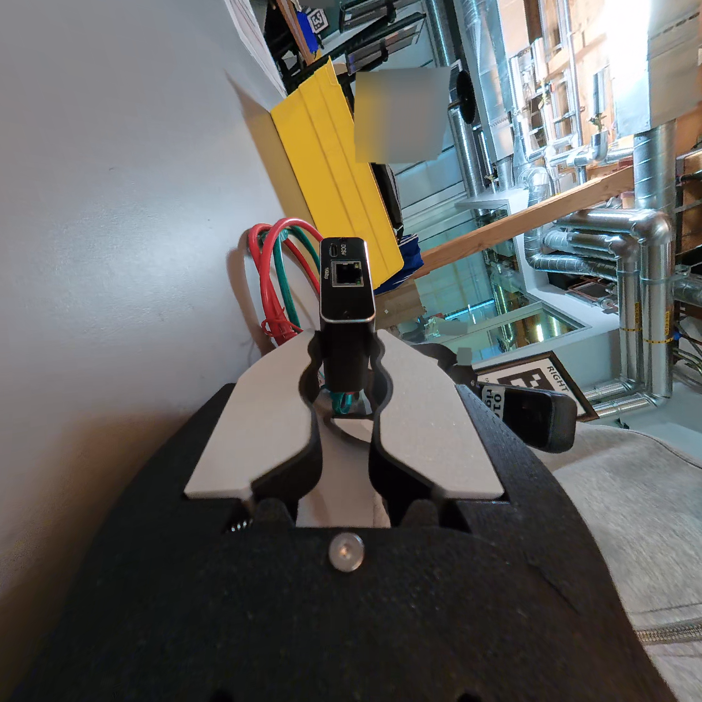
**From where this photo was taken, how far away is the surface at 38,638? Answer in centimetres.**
6.0 cm.

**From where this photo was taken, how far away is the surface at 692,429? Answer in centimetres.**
238.0 cm.

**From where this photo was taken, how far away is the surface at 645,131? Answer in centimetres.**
201.4 cm.

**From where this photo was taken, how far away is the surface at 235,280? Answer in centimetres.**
17.9 cm.

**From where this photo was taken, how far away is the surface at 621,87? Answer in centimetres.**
200.5 cm.

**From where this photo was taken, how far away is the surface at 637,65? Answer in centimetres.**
185.5 cm.

